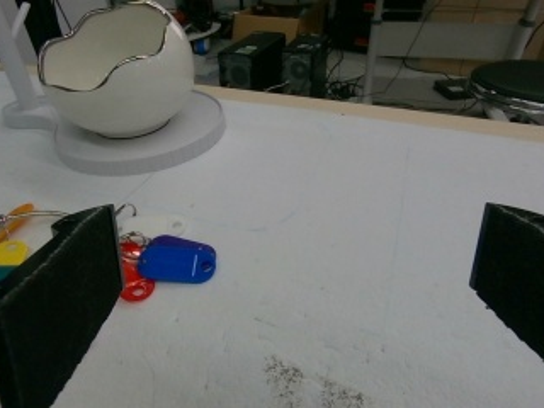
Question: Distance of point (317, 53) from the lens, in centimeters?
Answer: 169.6 centimeters

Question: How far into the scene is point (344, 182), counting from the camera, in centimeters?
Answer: 29.7 centimeters

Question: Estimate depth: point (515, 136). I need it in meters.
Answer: 0.380 meters

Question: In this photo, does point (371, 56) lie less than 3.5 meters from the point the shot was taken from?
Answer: Yes

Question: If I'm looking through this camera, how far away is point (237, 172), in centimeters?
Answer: 31.1 centimeters

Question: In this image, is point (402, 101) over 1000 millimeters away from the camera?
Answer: Yes

